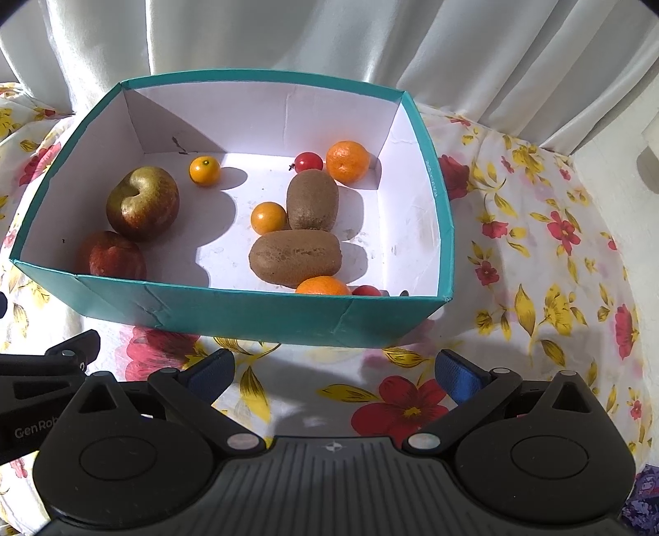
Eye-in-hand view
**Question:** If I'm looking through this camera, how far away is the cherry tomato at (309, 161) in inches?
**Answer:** 11.7

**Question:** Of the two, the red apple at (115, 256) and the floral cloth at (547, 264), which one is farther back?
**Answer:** floral cloth

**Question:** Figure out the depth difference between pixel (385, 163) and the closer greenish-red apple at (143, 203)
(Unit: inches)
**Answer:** 3.7

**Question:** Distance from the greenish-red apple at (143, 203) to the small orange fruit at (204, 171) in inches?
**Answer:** 3.1

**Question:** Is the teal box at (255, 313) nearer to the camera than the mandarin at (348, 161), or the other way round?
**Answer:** teal box

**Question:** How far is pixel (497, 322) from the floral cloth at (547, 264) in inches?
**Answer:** 5.4

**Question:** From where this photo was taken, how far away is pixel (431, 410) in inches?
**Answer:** 9.2

